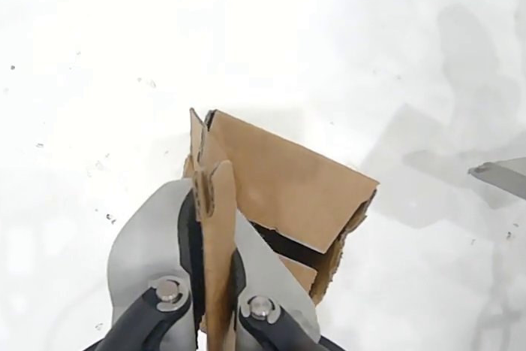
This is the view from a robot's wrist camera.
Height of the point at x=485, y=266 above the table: 0.0 cm.
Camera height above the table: 23.9 cm.
